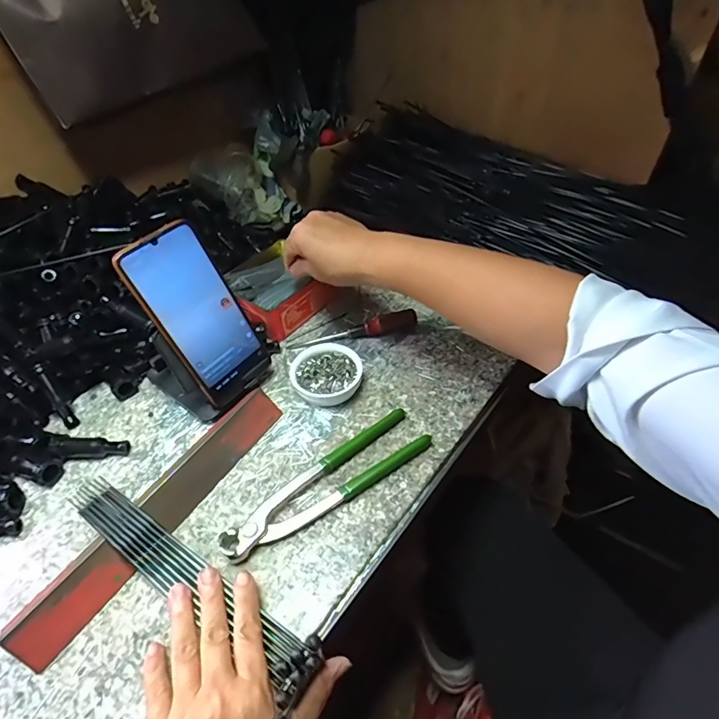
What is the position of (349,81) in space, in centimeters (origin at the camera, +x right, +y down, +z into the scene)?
(-1.9, -50.4, 80.6)

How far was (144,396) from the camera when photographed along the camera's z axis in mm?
482

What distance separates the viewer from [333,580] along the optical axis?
344 millimetres

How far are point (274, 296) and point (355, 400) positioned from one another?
169 millimetres

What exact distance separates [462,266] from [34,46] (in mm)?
504

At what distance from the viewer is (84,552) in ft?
1.207

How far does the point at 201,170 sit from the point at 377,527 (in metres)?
0.636

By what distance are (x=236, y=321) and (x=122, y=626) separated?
26.6cm

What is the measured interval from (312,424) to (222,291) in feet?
0.512

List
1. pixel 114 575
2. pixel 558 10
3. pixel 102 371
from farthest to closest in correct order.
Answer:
1. pixel 558 10
2. pixel 102 371
3. pixel 114 575

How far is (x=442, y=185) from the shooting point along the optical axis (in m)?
0.653

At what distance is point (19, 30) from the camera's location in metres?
0.456

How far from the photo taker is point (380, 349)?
0.514 m

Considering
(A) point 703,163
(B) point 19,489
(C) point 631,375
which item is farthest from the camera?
(A) point 703,163

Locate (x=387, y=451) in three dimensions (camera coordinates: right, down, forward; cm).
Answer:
(2.7, 8.7, 42.1)

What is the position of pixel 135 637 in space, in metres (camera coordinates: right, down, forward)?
(-0.163, 0.202, 0.323)

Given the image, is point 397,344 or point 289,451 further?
point 397,344

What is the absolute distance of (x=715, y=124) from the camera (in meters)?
0.631

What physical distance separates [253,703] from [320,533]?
0.124 m

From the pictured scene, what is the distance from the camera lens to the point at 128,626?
328mm

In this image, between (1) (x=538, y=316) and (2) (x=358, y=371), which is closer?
(1) (x=538, y=316)

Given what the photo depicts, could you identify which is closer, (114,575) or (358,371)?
(114,575)

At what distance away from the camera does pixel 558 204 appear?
1.978 ft
